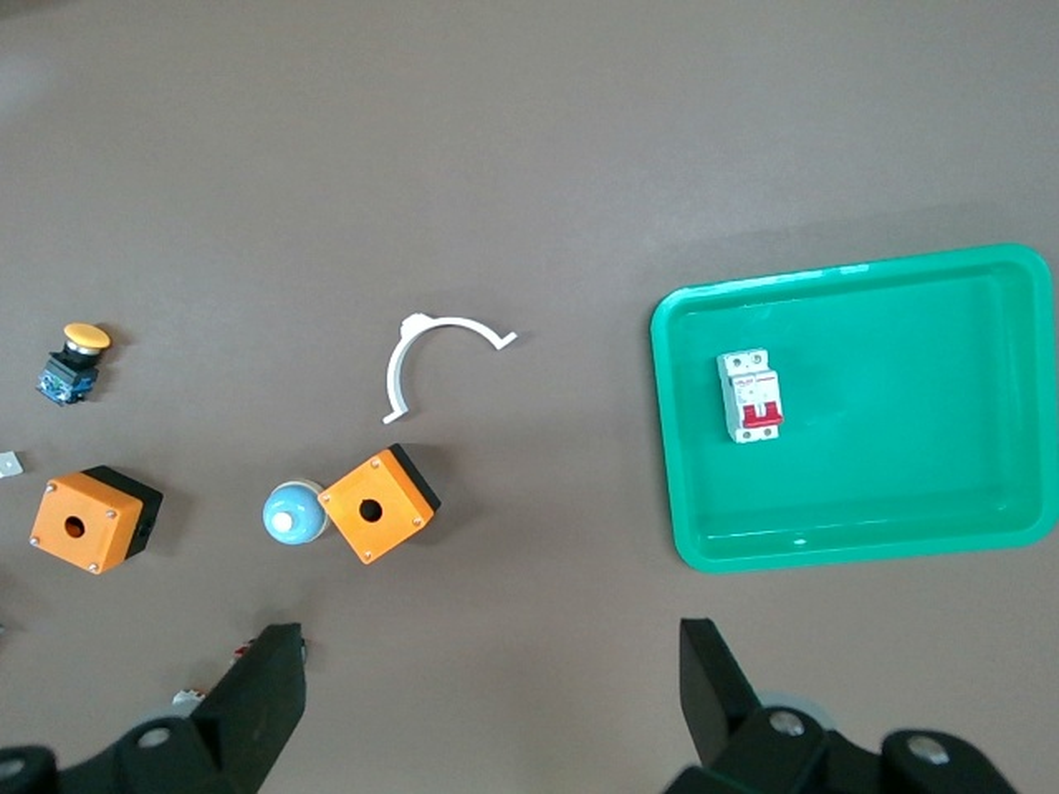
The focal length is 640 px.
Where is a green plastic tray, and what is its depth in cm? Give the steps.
Position in the image: (917, 447)
Endpoints: (846, 267), (878, 558)
Apparent span = √((878 - 846)² + (558 - 267)²) = 293 px
Physical span ≈ 26.2 cm
Distance from the camera = focal length × physical span / apparent span = 640 × 26.2 / 293 = 57.2 cm
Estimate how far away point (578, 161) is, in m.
0.576
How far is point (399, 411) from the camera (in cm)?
60.7
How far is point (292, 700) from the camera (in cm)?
14.4
